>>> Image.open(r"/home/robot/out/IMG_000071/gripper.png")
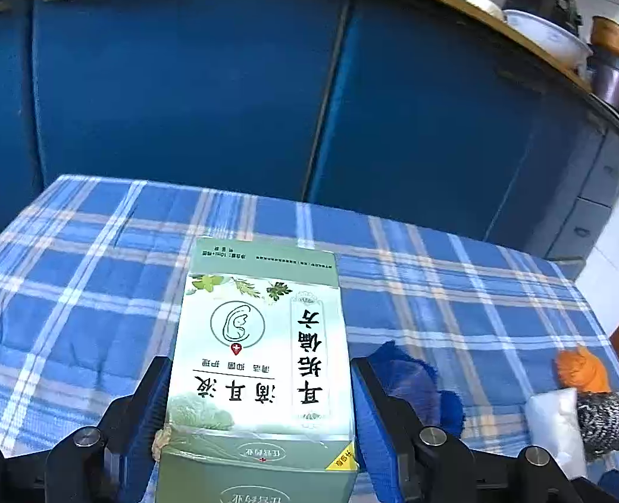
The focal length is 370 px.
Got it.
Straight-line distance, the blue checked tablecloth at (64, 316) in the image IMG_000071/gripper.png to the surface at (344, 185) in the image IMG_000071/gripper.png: 17.9 in.
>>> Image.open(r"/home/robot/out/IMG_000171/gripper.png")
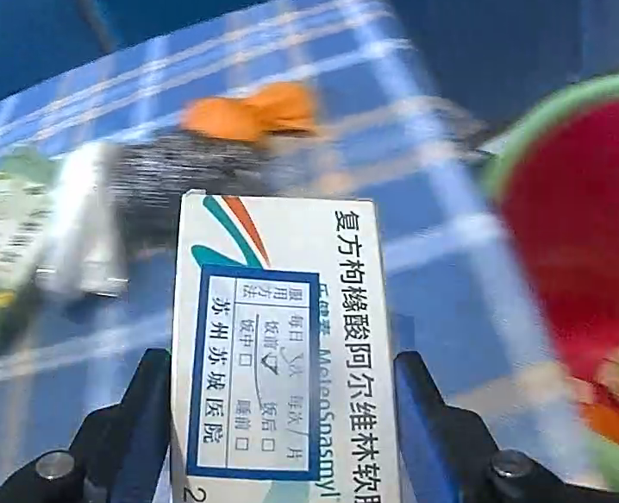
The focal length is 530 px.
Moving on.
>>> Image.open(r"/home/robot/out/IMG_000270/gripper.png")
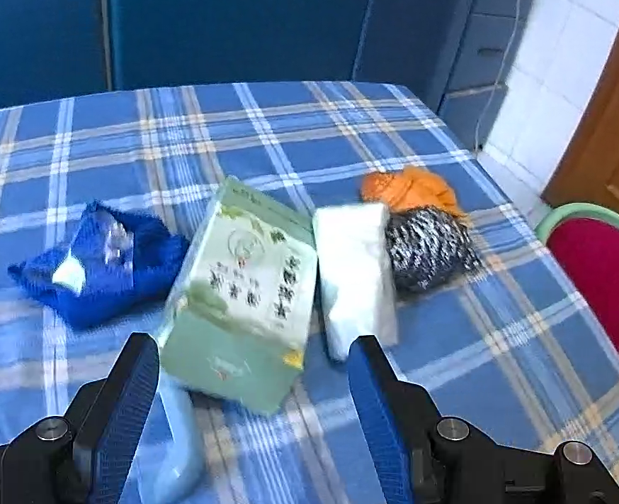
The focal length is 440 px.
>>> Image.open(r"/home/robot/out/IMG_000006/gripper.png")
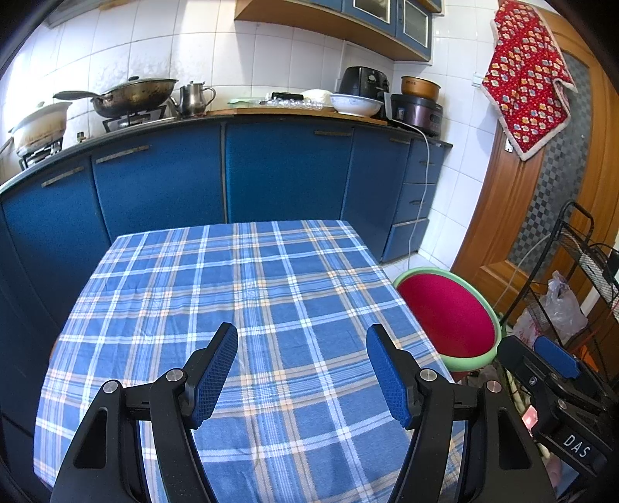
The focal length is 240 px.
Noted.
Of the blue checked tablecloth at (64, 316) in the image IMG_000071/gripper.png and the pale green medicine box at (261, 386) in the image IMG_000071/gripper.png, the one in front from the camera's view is the pale green medicine box.
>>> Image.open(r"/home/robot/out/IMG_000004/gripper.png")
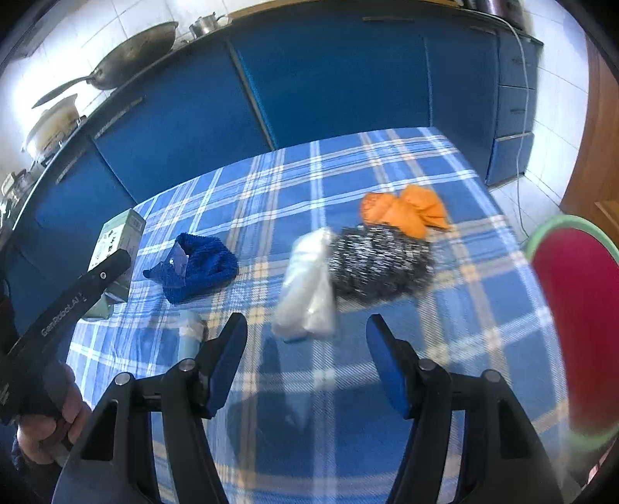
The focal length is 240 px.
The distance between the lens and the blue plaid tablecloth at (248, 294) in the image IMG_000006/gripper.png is 13.5 in.
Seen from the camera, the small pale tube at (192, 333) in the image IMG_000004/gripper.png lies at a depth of 6.0 in.
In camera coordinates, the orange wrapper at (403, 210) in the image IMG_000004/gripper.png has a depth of 6.0 in.
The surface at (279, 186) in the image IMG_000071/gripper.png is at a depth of 20.9 in.
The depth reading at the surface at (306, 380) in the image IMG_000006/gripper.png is 9.5 in.
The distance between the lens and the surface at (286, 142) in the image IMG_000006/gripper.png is 26.3 in.
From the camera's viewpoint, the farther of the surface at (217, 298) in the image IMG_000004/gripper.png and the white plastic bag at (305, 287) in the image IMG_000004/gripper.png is the surface at (217, 298) in the image IMG_000004/gripper.png.
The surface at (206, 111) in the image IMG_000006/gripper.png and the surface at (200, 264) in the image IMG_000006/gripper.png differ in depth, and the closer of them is the surface at (200, 264) in the image IMG_000006/gripper.png.
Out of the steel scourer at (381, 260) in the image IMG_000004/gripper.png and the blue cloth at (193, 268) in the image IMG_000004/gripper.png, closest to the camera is the steel scourer.
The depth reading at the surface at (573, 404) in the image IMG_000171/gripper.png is 5.7 in.
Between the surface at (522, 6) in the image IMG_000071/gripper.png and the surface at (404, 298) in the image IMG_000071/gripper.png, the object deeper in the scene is the surface at (522, 6) in the image IMG_000071/gripper.png.
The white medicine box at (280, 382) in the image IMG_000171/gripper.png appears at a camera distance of 4.5 in.
